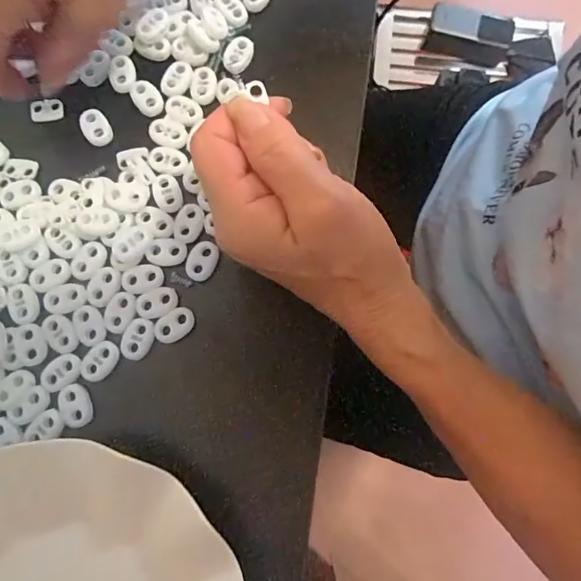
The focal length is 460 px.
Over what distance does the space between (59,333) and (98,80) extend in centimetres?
15.1

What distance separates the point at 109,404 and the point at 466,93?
700 millimetres

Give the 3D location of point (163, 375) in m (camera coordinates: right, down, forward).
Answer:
(-0.069, 0.046, 0.249)

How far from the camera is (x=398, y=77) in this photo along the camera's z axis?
76.8 centimetres

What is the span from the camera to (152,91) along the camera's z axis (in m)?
0.265

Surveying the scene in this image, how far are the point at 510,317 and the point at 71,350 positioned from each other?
0.260 meters

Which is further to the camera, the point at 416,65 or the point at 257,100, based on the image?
the point at 416,65

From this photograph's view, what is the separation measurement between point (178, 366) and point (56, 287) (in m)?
0.079

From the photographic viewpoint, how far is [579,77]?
0.220 m

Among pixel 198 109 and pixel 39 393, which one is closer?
pixel 39 393

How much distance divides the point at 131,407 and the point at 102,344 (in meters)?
0.037

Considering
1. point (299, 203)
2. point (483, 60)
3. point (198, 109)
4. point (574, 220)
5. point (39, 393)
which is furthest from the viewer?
point (483, 60)

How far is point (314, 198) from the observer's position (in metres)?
0.174

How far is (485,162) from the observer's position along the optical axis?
1.084 ft

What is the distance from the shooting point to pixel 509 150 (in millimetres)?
312

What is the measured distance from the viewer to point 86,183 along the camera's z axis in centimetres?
25.6

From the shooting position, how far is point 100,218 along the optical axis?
24.7 centimetres

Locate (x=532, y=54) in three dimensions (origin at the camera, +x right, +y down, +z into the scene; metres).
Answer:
(0.384, -0.375, 0.727)

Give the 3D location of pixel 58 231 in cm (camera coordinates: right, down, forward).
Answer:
(-12.8, -3.3, 25.2)

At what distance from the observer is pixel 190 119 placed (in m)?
0.264

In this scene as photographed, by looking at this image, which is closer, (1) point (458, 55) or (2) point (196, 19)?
(2) point (196, 19)

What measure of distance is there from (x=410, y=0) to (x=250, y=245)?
4.924 feet

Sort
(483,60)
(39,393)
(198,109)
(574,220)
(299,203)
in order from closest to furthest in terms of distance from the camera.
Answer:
(299,203)
(574,220)
(39,393)
(198,109)
(483,60)
